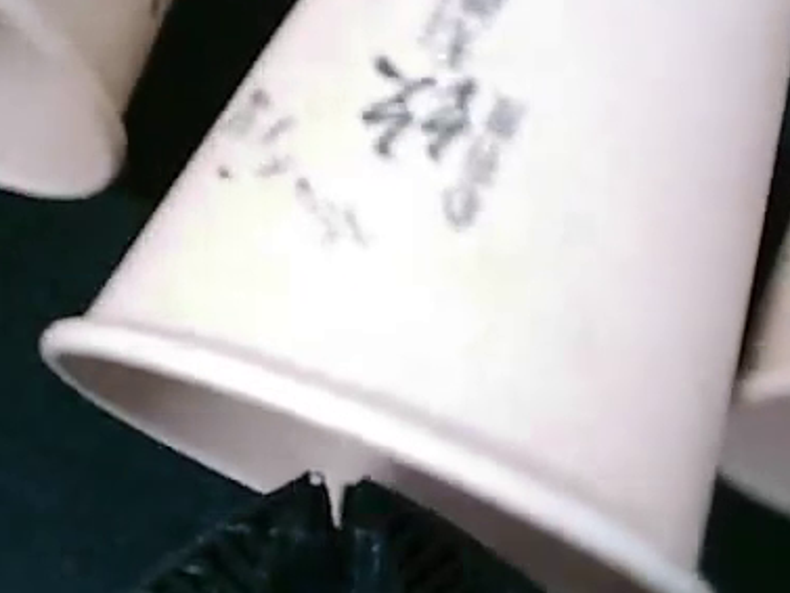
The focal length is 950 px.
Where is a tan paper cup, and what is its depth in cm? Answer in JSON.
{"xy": [445, 265], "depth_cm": 8.4}
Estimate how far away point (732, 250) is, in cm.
10.0
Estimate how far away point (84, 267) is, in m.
0.146
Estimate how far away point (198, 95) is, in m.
0.148
